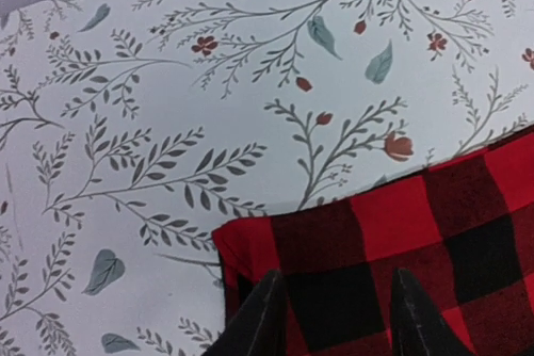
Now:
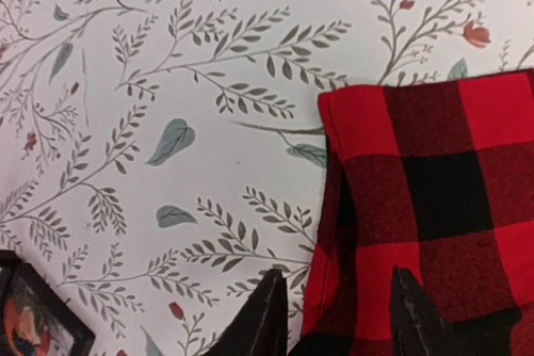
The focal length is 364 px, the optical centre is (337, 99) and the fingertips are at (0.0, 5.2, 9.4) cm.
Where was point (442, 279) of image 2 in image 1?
out of view
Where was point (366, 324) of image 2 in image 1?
out of view
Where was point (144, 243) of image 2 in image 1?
out of view
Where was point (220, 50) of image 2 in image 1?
[137, 177]
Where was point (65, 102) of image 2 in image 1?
out of view
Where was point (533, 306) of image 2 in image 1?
out of view
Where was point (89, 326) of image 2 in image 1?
out of view
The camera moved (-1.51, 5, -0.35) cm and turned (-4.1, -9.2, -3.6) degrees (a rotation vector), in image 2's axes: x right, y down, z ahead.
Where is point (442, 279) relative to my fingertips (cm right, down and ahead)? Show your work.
Match in image 1: out of view, so can't triangulate
Depth by eye: about 14.1 cm
Right of the camera: about 4.6 cm
Down from the camera: about 7.9 cm
From the fingertips = (right, down, depth) - fingertips = (4.6, 7.9, 14.1) - (0.0, 5.2, 9.4) = (4.6, 2.7, 4.7) cm
Between the fingers? no
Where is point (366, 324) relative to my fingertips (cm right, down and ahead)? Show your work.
Match in image 1: out of view, so can't triangulate
Depth by eye: about 12.9 cm
Right of the camera: about 1.1 cm
Down from the camera: about 9.2 cm
From the fingertips = (right, down, depth) - fingertips = (1.1, 9.2, 12.9) - (0.0, 5.2, 9.4) = (1.1, 4.0, 3.5) cm
Between the fingers? no
